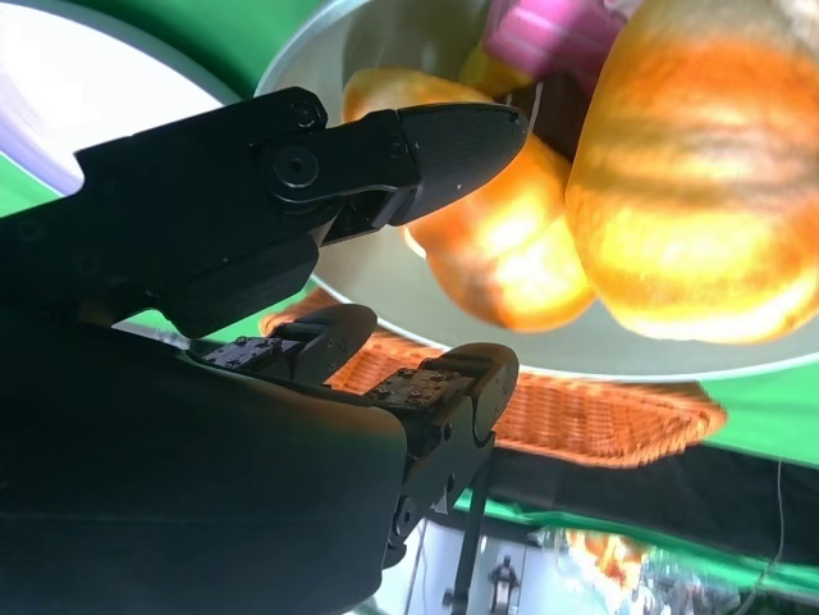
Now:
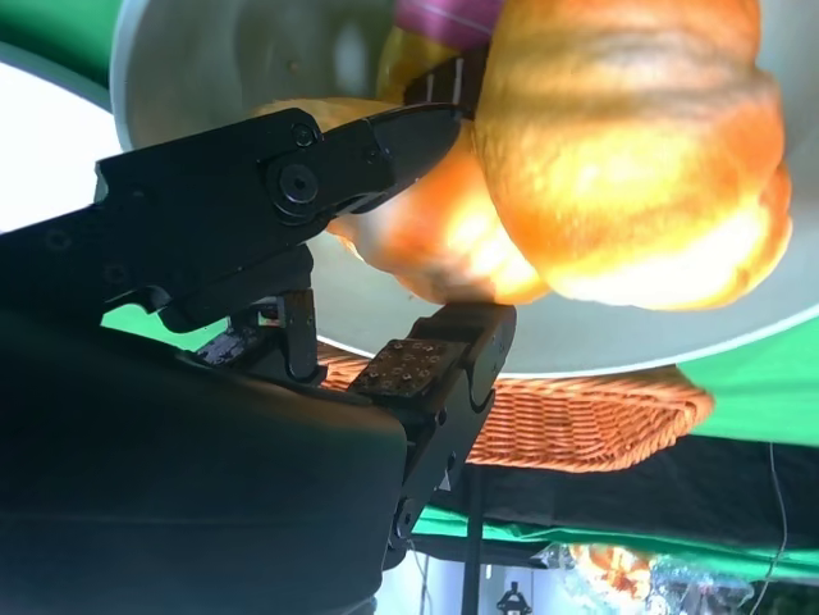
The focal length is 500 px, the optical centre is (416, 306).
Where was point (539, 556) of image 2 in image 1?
[535, 534]
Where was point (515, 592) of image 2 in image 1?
[506, 566]
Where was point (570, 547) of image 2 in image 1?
[566, 531]
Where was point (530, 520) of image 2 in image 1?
[532, 501]
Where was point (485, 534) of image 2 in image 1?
[487, 509]
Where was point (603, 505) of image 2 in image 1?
[605, 496]
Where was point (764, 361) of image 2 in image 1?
[783, 382]
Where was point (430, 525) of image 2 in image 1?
hidden
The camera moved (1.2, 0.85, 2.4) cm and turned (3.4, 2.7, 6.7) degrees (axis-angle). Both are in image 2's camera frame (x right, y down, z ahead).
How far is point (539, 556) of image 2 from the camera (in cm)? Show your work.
Same point in image 1: (535, 534)
Lens distortion: small
Without the rotation = (535, 534) rotated by (-3.4, -2.7, -6.7) degrees = (541, 553)
Shift in y = 553 - 556 = -3 px, too small to triangulate
Estimated depth: about 97.2 cm
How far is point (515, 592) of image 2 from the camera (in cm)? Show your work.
Same point in image 1: (506, 566)
Lens distortion: small
Without the rotation = (506, 566) rotated by (-3.4, -2.7, -6.7) degrees = (517, 591)
Shift in x = 517 - 515 = 2 px, too small to triangulate
Estimated depth: about 138.2 cm
